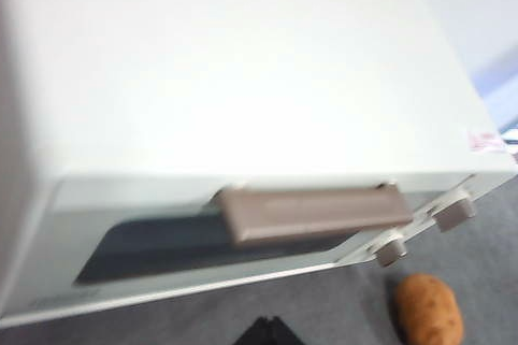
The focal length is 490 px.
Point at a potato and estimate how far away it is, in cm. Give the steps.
Pixel: (430, 319)
Edges: (401, 326), (457, 305)
Size in pixels = sqrt((457 - 401)^2 + (326 - 305)^2) = 60 px
Physical size: about 6.1 cm
Depth = focal length * physical size / size in pixels = 490 * 6.1 / 60 = 49.8 cm
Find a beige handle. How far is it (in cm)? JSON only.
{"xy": [261, 217], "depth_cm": 23.6}
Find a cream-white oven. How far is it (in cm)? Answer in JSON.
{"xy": [170, 137], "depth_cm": 21.1}
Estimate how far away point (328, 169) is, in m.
0.260
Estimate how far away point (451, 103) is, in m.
0.369
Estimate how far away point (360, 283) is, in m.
0.534
